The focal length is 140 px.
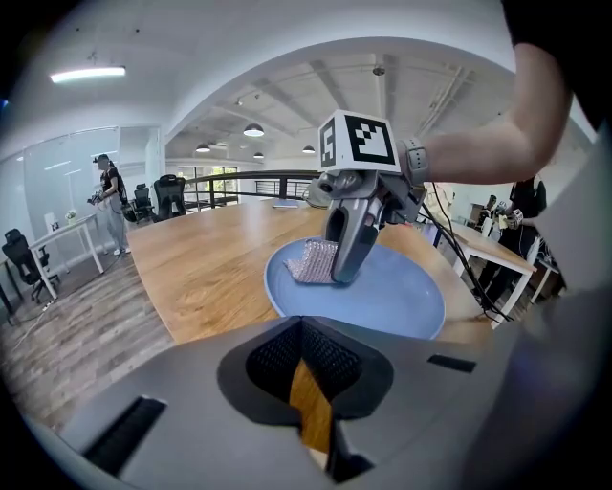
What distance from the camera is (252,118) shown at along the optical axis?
3.815m

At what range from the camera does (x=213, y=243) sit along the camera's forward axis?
1.055ft

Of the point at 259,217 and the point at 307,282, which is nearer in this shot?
the point at 307,282

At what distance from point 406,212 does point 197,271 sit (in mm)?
343

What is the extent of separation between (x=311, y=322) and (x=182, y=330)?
148mm

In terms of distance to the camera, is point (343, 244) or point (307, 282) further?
point (307, 282)

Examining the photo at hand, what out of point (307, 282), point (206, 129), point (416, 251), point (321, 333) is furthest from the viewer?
point (206, 129)

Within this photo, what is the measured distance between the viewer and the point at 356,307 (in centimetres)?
17.1

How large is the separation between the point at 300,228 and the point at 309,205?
1.477 ft

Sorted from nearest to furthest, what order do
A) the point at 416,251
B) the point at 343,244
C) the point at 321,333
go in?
the point at 321,333
the point at 343,244
the point at 416,251

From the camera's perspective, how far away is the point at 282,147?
5.367m

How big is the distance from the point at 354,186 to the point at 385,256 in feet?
0.574

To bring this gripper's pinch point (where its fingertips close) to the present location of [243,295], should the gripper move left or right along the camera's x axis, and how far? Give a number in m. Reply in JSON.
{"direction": "left", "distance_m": 0.090}

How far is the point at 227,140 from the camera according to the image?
4.515 metres

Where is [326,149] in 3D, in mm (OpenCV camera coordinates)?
(29, -116, 156)

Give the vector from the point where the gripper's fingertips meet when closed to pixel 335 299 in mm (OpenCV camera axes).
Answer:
(35, 19, 73)

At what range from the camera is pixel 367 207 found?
14.2 centimetres

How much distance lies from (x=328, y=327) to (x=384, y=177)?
147mm

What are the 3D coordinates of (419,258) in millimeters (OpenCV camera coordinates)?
(305, 37, 317)

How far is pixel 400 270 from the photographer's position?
0.224 metres

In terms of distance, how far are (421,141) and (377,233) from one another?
0.148 meters

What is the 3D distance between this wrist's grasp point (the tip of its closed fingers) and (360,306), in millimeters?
95

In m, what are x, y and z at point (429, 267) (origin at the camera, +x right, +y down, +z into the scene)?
(0.307, 0.055, 0.281)

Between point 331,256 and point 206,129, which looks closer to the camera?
point 331,256

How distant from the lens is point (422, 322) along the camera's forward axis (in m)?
0.142

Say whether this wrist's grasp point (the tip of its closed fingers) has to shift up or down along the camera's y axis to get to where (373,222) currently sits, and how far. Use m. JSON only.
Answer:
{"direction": "up", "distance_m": 0.079}

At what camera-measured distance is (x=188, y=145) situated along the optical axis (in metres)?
3.803
